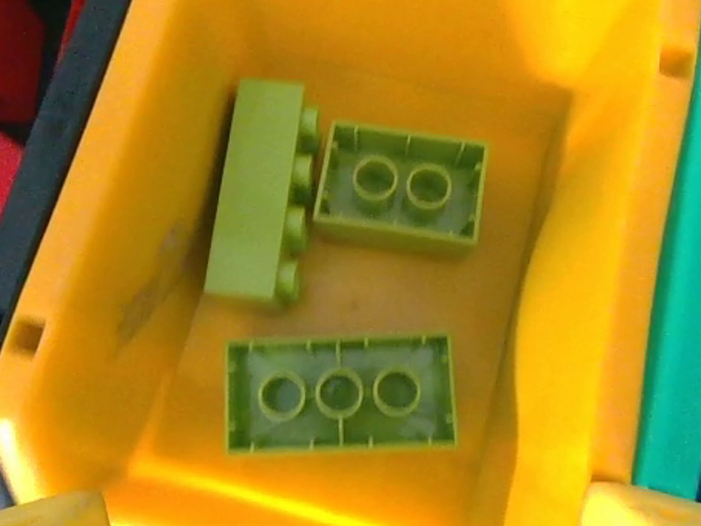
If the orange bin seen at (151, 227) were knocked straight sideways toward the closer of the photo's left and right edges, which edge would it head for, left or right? left
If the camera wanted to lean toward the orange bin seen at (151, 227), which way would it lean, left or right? left
